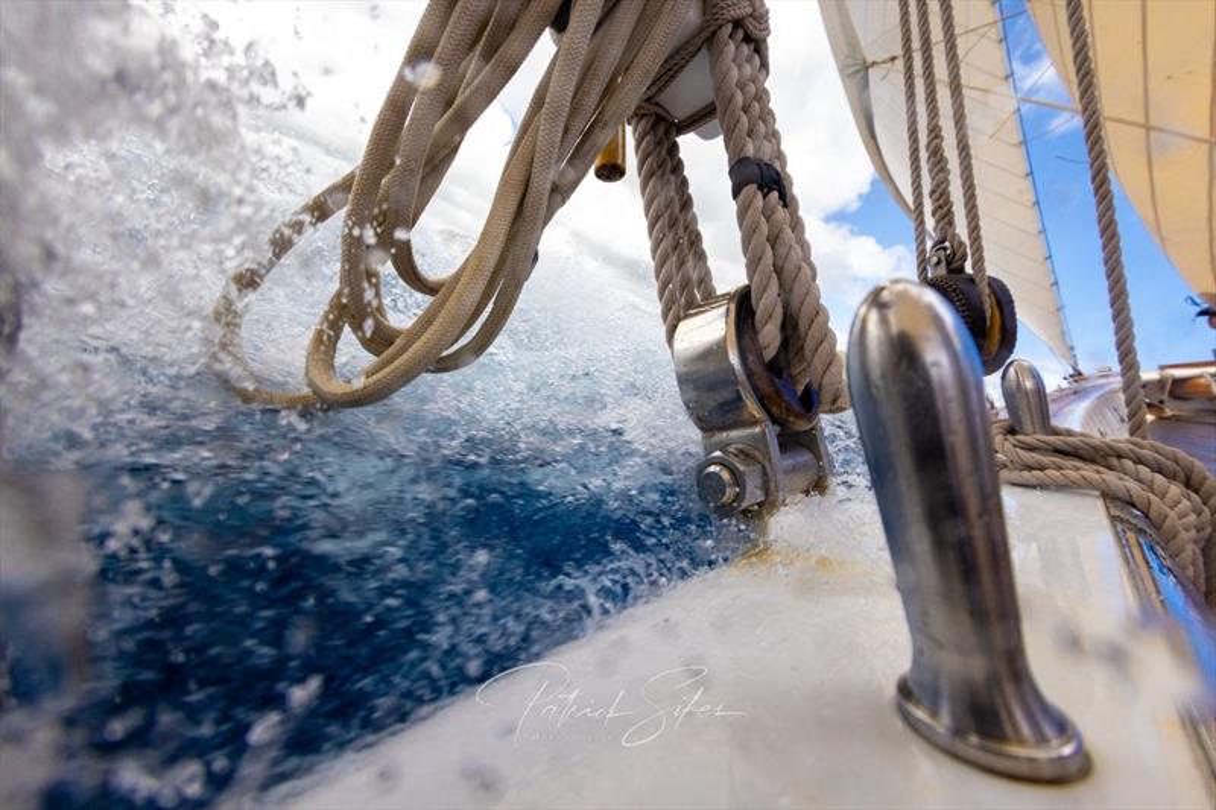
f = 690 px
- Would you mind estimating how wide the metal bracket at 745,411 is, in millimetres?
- 67 millimetres
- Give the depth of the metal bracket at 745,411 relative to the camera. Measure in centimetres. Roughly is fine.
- 39 centimetres
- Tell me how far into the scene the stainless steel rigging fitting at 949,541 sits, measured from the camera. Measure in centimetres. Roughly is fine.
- 20 centimetres
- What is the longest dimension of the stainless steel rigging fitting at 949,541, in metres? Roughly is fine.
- 0.15 metres
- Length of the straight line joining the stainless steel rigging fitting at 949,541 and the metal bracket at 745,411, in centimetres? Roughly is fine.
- 19 centimetres
